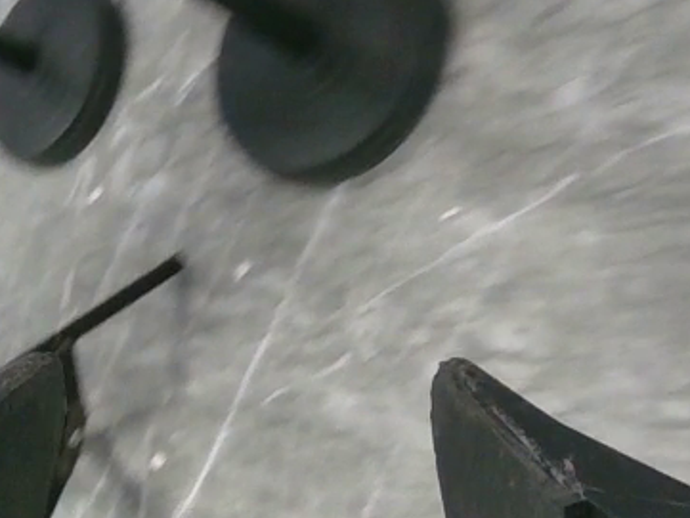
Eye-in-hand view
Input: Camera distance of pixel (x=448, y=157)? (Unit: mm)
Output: 311 mm
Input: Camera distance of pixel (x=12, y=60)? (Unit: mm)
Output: 426 mm
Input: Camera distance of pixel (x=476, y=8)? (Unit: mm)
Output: 315 mm
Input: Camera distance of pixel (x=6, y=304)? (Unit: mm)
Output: 448 mm
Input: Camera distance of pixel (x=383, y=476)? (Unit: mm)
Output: 303 mm
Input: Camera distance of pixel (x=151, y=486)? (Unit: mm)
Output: 365 mm
